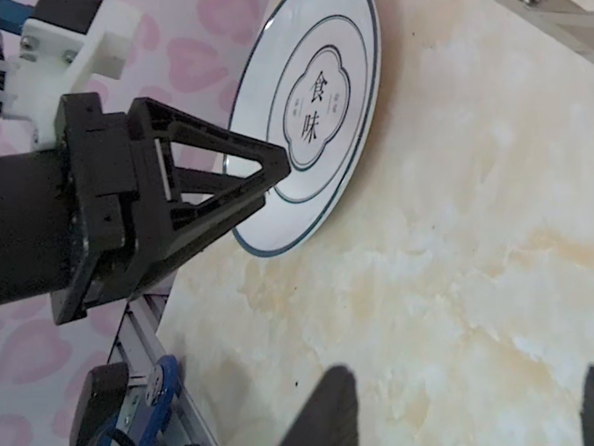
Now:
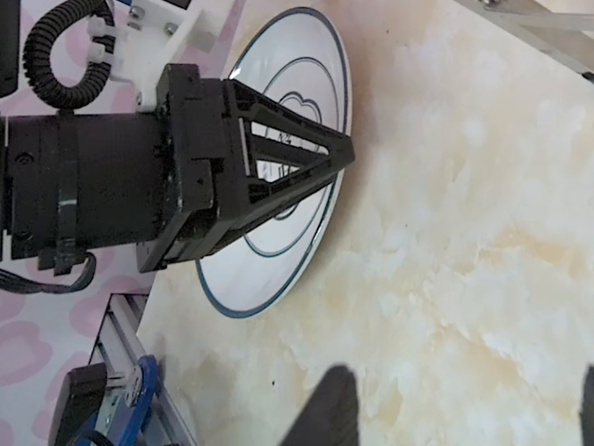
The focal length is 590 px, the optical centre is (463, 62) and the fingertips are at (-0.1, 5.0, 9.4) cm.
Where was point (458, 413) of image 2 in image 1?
[487, 416]
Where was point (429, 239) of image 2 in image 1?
[457, 241]
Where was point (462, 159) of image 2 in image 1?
[490, 161]
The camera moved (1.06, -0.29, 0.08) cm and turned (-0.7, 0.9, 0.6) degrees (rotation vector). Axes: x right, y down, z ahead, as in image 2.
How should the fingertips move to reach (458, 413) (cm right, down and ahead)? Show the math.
In image 1: (487, 416)
Lens distortion: small
Without the rotation = (487, 416) rotated by (0.7, -0.9, -0.6) degrees = (481, 406)
Shift in x = 481 - 458 = 23 px
Pixels from centre = 481 - 463 = 18 px
Depth = (focal length × move right - pixels from centre × move ahead) / shift = (590 × 1.06 - 18 × 0.08) / 23 = (625.4 - 1.44) / 23 = 623.96 / 23 = 27.1 cm
Right of the camera ≈ -0.3 cm
Down from the camera ≈ 15.1 cm
From the fingertips = (right, down, depth) - fingertips = (-0.3, 15.1, 27.1) - (-0.1, 5.0, 9.4) = (-0.2, 10.1, 17.7) cm
Is that point where the fingertips would close? no
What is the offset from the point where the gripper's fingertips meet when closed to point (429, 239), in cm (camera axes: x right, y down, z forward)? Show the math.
In image 1: (457, 241)
Lens distortion: small
Without the rotation = (457, 241) rotated by (0.7, -0.9, -0.6) degrees = (450, 233)
Shift in x = 450 - 429 = 21 px
Pixels from centre = 450 - 463 = -13 px
Depth = (focal length × move right - pixels from centre × move ahead) / shift = (590 × 1.06 - (-13) × 0.08) / 21 = (625.4 - (-1.04)) / 21 = 626.44 / 21 = 29.8 cm
Right of the camera ≈ -1.7 cm
Down from the camera ≈ 8.4 cm
From the fingertips = (right, down, depth) - fingertips = (-1.7, 8.4, 29.8) - (-0.1, 5.0, 9.4) = (-1.6, 3.4, 20.4) cm
Is that point where the fingertips would close? no
